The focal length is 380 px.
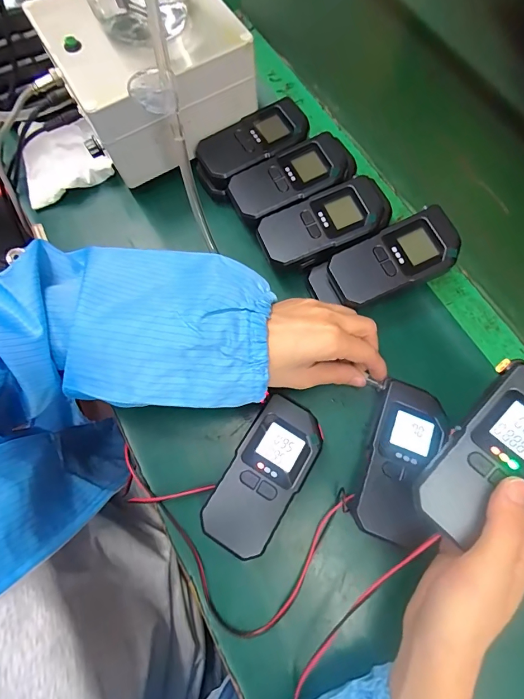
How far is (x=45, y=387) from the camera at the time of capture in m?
0.323

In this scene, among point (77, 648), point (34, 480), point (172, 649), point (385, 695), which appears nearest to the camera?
point (385, 695)

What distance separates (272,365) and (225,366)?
3.4cm

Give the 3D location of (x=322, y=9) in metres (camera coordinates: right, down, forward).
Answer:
(0.127, -0.706, 0.746)

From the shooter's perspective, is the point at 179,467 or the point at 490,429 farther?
the point at 179,467

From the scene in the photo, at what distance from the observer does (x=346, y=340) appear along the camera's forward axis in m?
0.277

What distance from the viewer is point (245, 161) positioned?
361 millimetres

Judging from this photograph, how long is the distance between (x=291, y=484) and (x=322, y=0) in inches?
35.89

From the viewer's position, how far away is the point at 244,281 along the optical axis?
300 millimetres

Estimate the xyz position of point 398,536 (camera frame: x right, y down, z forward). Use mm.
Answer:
(102, 138, 282)

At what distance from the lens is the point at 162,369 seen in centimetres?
27.6

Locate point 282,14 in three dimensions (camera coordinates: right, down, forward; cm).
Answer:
(4.4, -68.3, 73.8)

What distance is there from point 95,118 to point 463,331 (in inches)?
14.52

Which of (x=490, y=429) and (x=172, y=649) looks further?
(x=172, y=649)

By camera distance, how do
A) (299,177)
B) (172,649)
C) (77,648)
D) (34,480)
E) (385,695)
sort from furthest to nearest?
(172,649) → (299,177) → (34,480) → (77,648) → (385,695)

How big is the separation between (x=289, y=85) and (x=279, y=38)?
51.2cm

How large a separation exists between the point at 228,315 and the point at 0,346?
0.557 ft

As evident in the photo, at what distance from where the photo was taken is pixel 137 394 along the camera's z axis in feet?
0.925

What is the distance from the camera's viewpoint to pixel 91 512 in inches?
13.38

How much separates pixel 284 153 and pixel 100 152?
177 millimetres

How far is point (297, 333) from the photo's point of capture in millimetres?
279

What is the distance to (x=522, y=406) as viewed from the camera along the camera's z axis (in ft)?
0.784

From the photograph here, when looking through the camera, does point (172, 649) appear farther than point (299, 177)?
Yes
